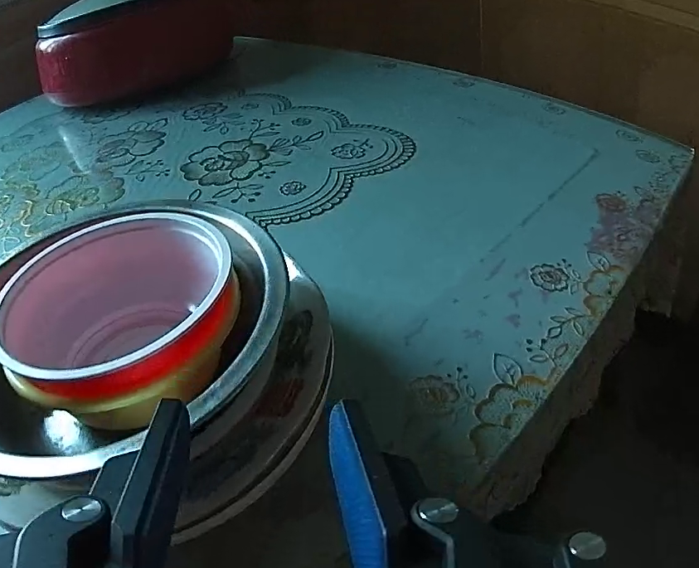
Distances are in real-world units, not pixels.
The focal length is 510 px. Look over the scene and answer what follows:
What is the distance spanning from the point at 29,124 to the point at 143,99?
0.642ft

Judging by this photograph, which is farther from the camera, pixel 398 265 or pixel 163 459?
pixel 398 265

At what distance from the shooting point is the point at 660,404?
113.1 centimetres

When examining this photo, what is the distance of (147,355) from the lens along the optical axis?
0.169 metres

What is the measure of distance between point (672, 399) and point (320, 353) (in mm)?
1297

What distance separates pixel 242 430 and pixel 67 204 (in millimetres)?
357

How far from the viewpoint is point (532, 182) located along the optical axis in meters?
0.403

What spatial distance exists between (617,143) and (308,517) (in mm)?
455

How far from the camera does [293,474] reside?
0.222 m

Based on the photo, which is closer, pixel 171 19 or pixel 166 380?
pixel 166 380

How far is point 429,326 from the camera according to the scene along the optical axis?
0.290 meters

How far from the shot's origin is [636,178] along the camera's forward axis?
1.328 feet

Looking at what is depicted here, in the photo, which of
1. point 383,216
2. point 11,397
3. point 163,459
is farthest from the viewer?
point 383,216

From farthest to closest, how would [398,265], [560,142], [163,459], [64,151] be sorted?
[64,151]
[560,142]
[398,265]
[163,459]

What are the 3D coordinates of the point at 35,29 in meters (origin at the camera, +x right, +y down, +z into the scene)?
(-0.877, -0.749, 1.134)

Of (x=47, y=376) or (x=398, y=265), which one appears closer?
(x=47, y=376)

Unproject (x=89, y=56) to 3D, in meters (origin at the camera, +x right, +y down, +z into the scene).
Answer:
(-0.350, -0.320, 0.592)

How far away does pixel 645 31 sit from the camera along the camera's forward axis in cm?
89.8

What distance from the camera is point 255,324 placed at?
0.207 metres

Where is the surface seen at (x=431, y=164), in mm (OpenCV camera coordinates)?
(73, -102, 432)

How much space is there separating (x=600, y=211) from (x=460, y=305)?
0.537ft

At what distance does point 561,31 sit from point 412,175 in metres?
0.933

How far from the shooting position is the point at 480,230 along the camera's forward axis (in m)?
0.357
